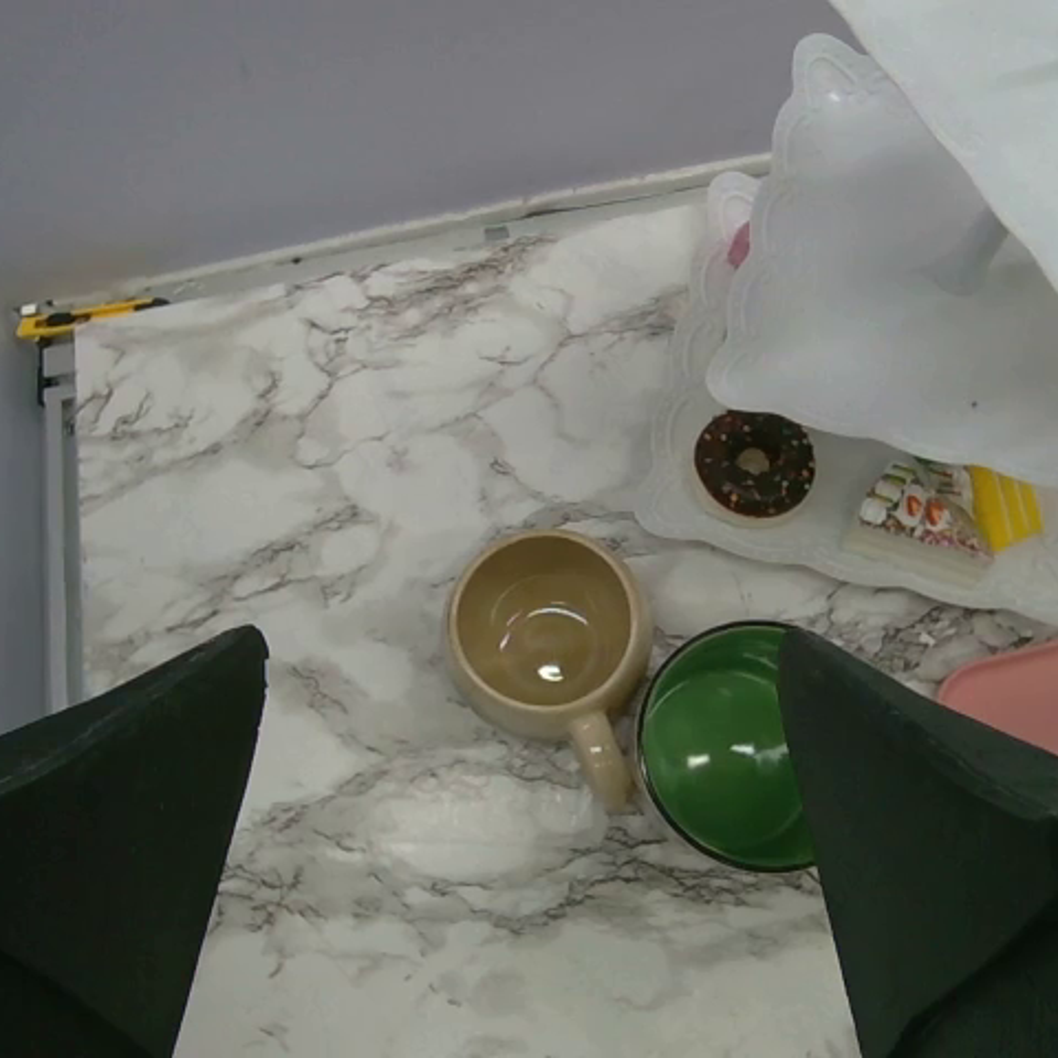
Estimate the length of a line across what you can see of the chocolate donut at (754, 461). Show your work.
Actual span ≈ 6.4 cm
Opposite edges: (695, 463), (814, 463)
Apparent span = 814 − 695 = 119 px
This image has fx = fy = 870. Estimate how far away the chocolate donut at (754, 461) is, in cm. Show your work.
Distance from the camera = focal length × actual span / apparent span = 870 × 6.4 / 119 = 46.8 cm
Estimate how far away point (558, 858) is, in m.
0.442
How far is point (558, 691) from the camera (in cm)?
45.4
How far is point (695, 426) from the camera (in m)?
0.488
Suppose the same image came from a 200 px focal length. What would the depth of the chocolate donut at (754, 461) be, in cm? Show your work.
Distance from the camera = focal length × actual span / apparent span = 200 × 6.4 / 119 = 10.8 cm
